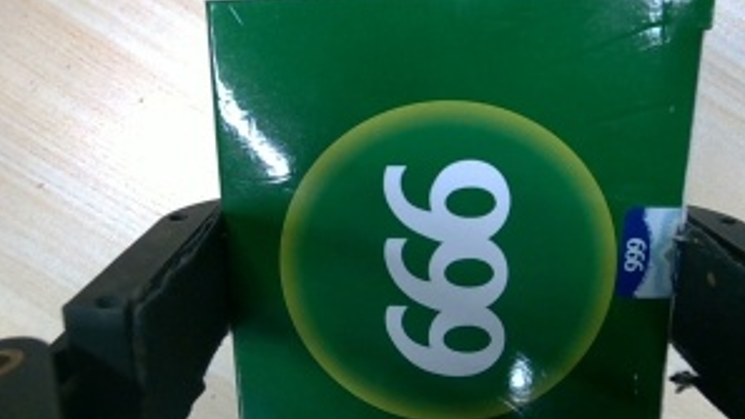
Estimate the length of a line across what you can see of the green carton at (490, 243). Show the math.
Actual size ~ 6.9 cm
Edge pixels: (229, 246), (670, 242)
Size in the image = sqrt((670 - 229)**2 + (246 - 242)**2) = 441 px
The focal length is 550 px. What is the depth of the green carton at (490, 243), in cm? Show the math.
Depth = focal length * actual size / size in the image = 550 * 6.9 / 441 = 8.6 cm
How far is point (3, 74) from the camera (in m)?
0.17
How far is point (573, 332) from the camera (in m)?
0.09
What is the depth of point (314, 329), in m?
0.09
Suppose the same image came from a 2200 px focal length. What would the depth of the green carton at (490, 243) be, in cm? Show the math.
Depth = focal length * actual size / size in the image = 2200 * 6.9 / 441 = 34.4 cm
